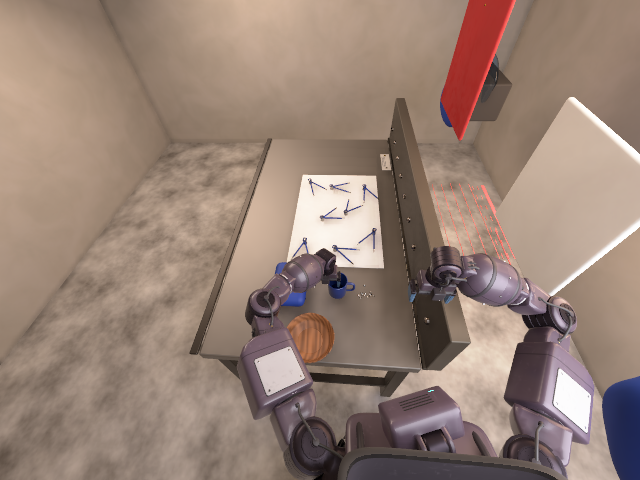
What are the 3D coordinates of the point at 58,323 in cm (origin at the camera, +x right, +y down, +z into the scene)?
(-193.3, 61.7, 203.2)

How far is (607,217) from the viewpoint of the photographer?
66.4 centimetres

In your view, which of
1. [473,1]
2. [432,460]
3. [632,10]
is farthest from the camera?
[632,10]

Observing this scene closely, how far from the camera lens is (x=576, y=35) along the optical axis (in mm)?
1848

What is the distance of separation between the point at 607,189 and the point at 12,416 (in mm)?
2983

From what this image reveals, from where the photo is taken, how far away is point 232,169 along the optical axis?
316.5cm

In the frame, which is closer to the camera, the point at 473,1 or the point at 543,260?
the point at 543,260

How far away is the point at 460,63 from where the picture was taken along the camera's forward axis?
1.51 metres

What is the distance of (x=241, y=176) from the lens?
307.4 centimetres

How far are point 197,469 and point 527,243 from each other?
1.90m

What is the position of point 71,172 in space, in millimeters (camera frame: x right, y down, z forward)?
(-2079, -565, 2300)

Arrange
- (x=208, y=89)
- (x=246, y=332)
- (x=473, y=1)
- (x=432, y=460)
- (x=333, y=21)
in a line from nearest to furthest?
(x=432, y=460) < (x=246, y=332) < (x=473, y=1) < (x=333, y=21) < (x=208, y=89)

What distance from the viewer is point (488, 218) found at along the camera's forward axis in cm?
251.9

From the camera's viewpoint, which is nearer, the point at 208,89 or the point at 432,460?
the point at 432,460

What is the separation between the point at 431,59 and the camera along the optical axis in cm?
266.6

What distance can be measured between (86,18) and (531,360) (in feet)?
12.44

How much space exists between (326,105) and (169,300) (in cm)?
251.8

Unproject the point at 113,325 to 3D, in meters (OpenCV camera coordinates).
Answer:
(-1.505, 0.623, 2.004)

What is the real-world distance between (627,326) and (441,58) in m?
2.56

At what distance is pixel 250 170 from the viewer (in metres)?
3.14

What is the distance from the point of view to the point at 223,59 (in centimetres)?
280.2

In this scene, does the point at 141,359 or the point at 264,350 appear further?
the point at 141,359

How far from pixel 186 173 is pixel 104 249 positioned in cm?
116.1
